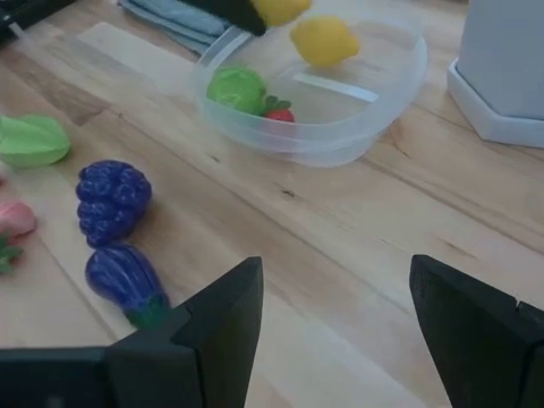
<question>Suppose the small yellow lemon located at x=325, y=41 is moved to where the purple eggplant located at x=121, y=277 now sits. Which way does it go in the image, right or left?</question>
<answer>left</answer>
<question>Of the two ends of the x-interval covering the purple eggplant located at x=121, y=277 and the small yellow lemon located at x=325, y=41, which, right or left, is set by the small yellow lemon located at x=325, y=41?</question>
<answer>right</answer>
